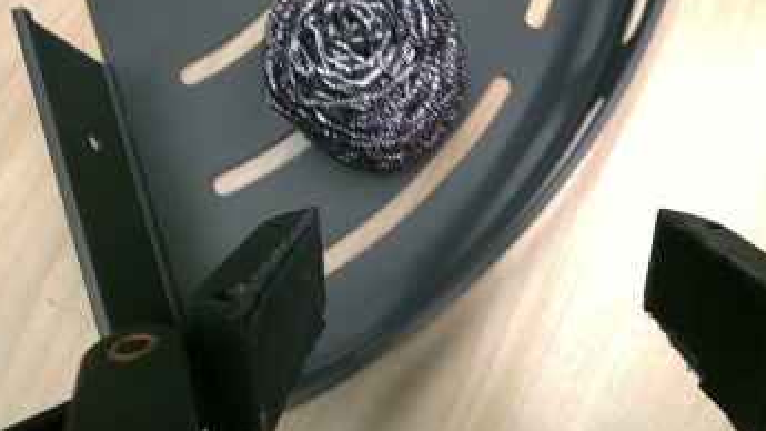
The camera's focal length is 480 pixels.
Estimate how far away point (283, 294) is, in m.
0.080
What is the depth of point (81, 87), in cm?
14.5
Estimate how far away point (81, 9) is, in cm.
16.8
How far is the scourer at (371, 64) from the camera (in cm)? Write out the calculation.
Actual span: about 5.7 cm
Edge pixels: (265, 52), (466, 76)
Span in pixels = sqrt((466 - 265)^2 + (76 - 52)^2) = 202 px
Depth = focal length * actual span / span in pixels = 480 * 5.7 / 202 = 13.5 cm
